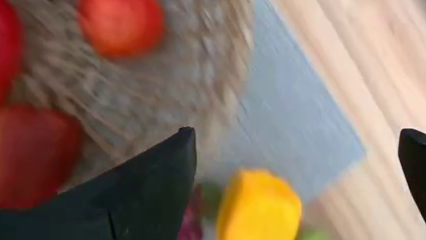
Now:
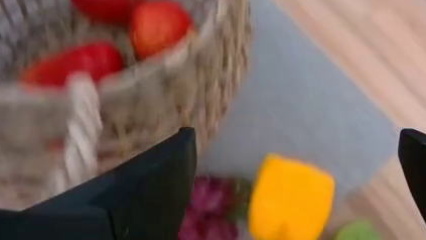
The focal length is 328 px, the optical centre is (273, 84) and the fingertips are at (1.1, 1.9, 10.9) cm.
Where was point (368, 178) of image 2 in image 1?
[325, 188]
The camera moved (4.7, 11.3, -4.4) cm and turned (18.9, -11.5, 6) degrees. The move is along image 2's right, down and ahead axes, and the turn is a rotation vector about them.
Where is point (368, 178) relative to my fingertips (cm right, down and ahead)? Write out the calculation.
Same point in image 1: (325, 188)
Lens distortion: small
Without the rotation = (325, 188) rotated by (-18.9, 11.5, -6) degrees = (434, 327)
Disparity in y = 327 − 178 = 149 px
Pixels from centre = 327 − 84 = 243 px
Depth = (focal length × move down − pixels from centre × move ahead) / disparity = (328 × 11.3 − 243 × (-4.4)) / 149 = (3706.4 − (-1069.2)) / 149 = 4775.6 / 149 = 32.1 cm
Right of the camera = (x − centre x) × depth / focal length = (368 − 273) × 32.1 / 328 = 9.3 cm
Down from the camera = (y − centre y) × depth / focal length = (178 − 84) × 32.1 / 328 = 9.2 cm
Offset = (right, down, depth) − fingertips = (9.3, 9.2, 32.1) − (1.1, 1.9, 10.9) = (8.2, 7.3, 21.2) cm
Between the fingers? no
